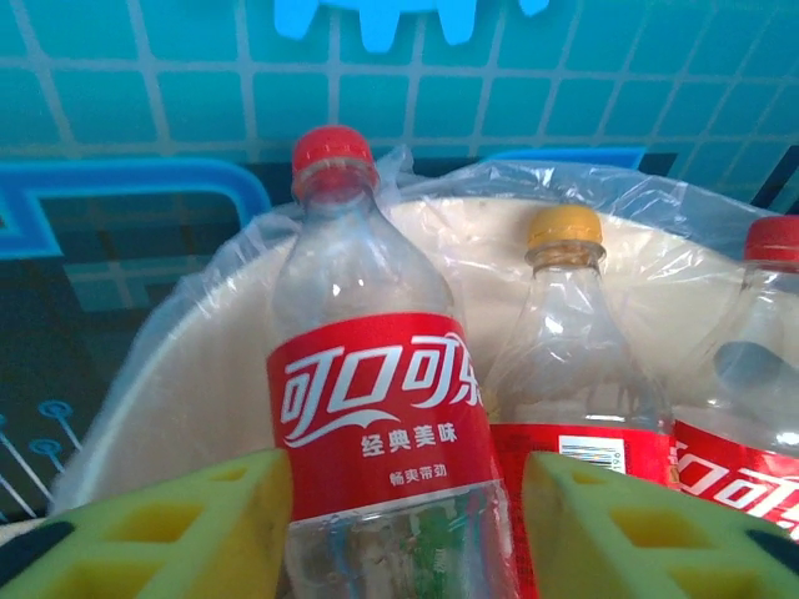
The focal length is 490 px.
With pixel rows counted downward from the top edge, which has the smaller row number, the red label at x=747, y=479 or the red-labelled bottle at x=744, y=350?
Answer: the red-labelled bottle
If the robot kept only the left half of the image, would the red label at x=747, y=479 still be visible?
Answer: no
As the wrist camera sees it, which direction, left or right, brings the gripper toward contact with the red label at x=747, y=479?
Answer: right
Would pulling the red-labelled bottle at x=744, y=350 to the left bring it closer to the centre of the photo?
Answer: yes
